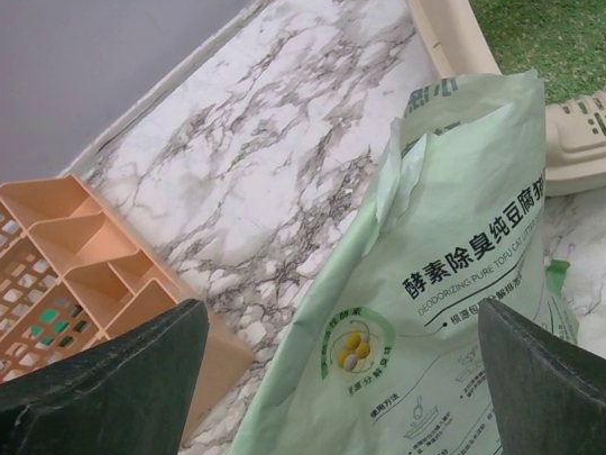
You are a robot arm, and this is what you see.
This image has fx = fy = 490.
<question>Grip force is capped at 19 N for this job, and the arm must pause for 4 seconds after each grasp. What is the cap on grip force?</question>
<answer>19 N</answer>
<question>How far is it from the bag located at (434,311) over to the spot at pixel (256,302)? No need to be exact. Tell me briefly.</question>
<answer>Estimated: 28 cm.</answer>
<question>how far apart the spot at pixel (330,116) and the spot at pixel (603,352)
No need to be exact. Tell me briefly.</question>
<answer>Somewhere around 37 cm.</answer>
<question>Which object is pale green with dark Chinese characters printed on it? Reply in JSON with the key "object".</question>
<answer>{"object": "bag"}</answer>
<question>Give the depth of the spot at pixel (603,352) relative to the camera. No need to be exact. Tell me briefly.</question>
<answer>Estimated at 36 cm.</answer>
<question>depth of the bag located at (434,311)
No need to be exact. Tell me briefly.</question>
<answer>Roughly 24 cm.</answer>
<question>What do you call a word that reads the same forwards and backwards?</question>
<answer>A palindrome</answer>
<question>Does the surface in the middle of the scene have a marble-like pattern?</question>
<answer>Yes, it has a white and grey marble-like pattern.</answer>
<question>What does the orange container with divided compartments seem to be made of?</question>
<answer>Plastic</answer>
